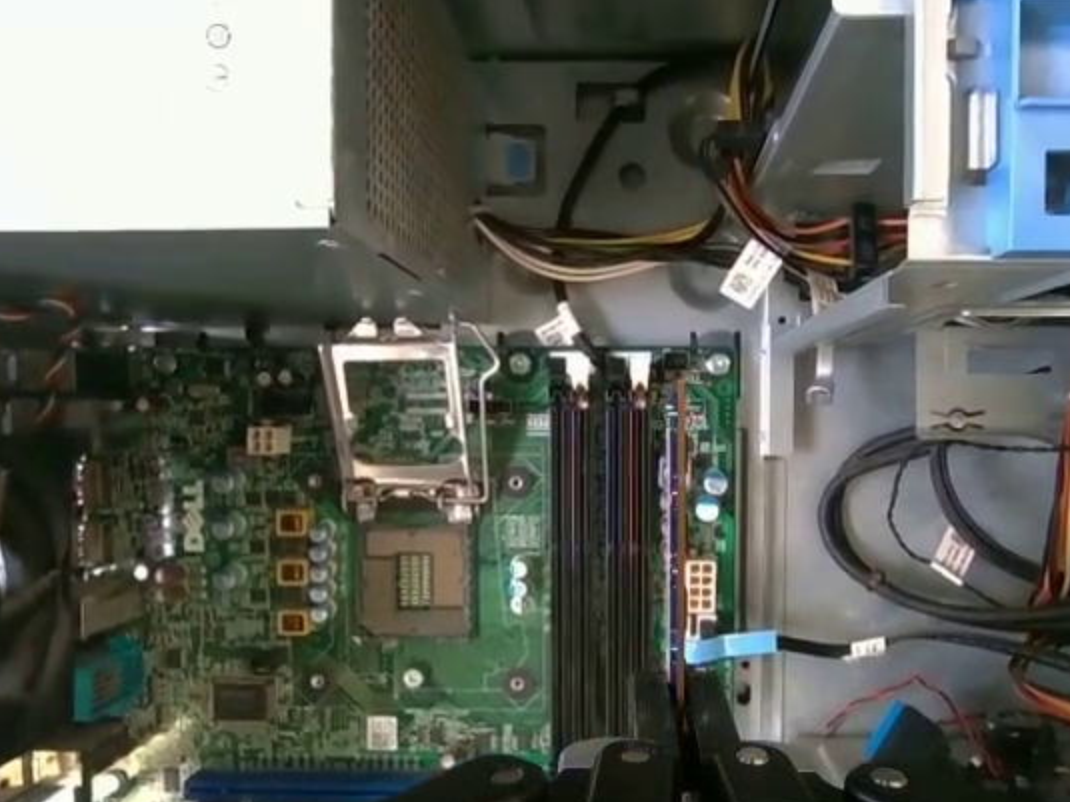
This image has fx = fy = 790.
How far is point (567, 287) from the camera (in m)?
0.30
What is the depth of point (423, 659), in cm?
29.5
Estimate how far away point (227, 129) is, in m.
0.14
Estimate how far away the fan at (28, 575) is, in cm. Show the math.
Real size: about 9.1 cm
Endpoints: (28, 438), (28, 748)
Size in the image = 748 - 438 = 310 px
Depth = focal length * real size / size in the image = 790 * 9.1 / 310 = 23.2 cm
